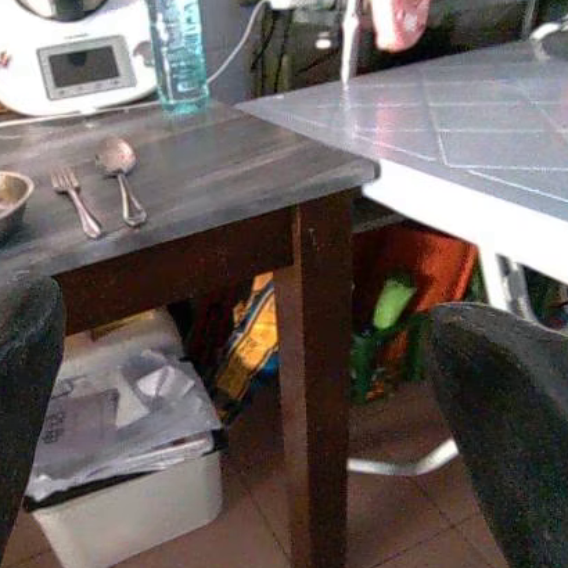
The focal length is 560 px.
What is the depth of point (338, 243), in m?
0.546
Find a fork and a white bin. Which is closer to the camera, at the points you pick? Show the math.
Fork: at (63, 179), depth ≈ 55.2 cm
White bin: at (93, 531), depth ≈ 90.1 cm
Compare the depths: 55.2 < 90.1
Closer to the camera: fork
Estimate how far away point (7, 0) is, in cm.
79.1
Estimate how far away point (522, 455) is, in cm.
7.4
